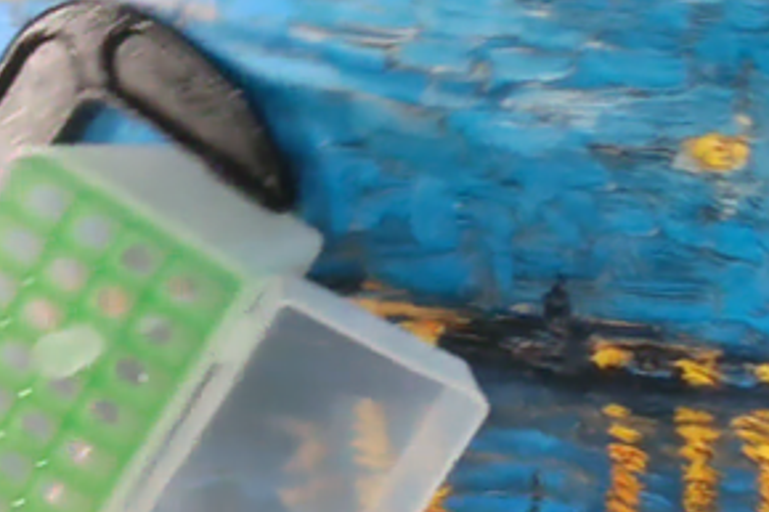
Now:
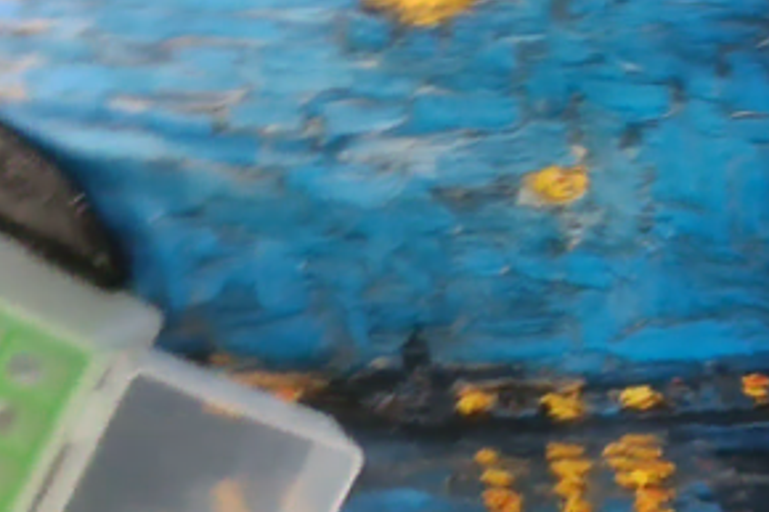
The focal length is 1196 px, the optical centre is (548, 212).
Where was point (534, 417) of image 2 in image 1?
[667, 379]
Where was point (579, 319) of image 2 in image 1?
[724, 290]
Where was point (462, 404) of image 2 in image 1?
[597, 358]
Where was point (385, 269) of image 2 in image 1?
[536, 218]
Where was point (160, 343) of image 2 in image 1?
[315, 268]
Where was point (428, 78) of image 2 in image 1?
[597, 32]
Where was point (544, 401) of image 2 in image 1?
[679, 366]
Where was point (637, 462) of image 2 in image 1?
[767, 438]
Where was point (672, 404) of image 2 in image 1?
out of view
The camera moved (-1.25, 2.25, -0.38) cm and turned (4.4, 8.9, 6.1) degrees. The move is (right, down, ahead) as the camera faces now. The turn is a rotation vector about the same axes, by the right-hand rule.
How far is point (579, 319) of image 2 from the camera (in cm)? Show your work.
In image 1: (724, 290)
Lens distortion: small
With the camera's turn undone = (724, 290) rotated by (-4.4, -8.9, -6.1) degrees = (550, 372)
Shift in y = 372 - 319 = 53 px
Pixels from centre = 372 - 212 = 160 px
Depth = (focal length * move down - pixels from centre * move ahead) / shift = (1196 * 2.25 - 160 * (-0.38)) / 53 = (2691 - (-60.8)) / 53 = 2751.8 / 53 = 51.9 cm
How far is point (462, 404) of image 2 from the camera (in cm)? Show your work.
In image 1: (597, 358)
Lens distortion: small
With the camera's turn undone = (597, 358) rotated by (-4.4, -8.9, -6.1) degrees = (431, 457)
Shift in y = 457 - 404 = 53 px
Pixels from centre = 457 - 212 = 245 px
Depth = (focal length * move down - pixels from centre * move ahead) / shift = (1196 * 2.25 - 245 * (-0.38)) / 53 = (2691 - (-93.1)) / 53 = 2784.1 / 53 = 52.5 cm
